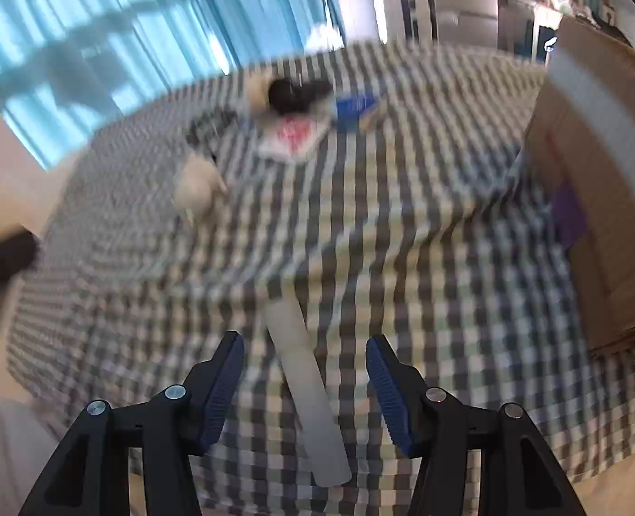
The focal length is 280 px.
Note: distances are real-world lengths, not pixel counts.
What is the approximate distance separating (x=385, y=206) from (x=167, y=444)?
210 mm

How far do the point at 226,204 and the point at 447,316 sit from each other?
212 millimetres

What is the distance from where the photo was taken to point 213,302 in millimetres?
199

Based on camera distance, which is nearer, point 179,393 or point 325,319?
point 179,393

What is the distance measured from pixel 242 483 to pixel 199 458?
0.03m

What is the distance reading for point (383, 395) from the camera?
8.7cm

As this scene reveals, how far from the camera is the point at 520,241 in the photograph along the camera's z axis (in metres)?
0.17

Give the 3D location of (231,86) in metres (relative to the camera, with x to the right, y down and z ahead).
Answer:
(-0.132, -0.273, 0.372)

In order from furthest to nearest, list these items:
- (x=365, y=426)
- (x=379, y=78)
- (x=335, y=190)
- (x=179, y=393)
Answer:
(x=379, y=78), (x=335, y=190), (x=365, y=426), (x=179, y=393)

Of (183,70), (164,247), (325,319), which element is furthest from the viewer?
(183,70)

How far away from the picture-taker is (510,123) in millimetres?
230

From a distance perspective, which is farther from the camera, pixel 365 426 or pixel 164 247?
pixel 164 247

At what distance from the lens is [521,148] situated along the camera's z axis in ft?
0.70

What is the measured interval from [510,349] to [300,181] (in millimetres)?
212

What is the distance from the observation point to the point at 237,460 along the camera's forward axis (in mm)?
139

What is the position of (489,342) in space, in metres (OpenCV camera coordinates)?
(0.108, 0.052, 0.147)

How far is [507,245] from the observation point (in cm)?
17.3

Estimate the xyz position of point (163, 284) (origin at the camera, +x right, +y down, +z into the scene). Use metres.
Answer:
(-0.137, 0.023, 0.223)

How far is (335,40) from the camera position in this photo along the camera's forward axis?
3.816ft

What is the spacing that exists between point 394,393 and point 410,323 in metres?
0.10

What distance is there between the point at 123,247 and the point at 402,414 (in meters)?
0.32

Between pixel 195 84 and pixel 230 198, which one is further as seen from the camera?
pixel 195 84

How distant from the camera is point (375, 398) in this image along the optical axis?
148 millimetres
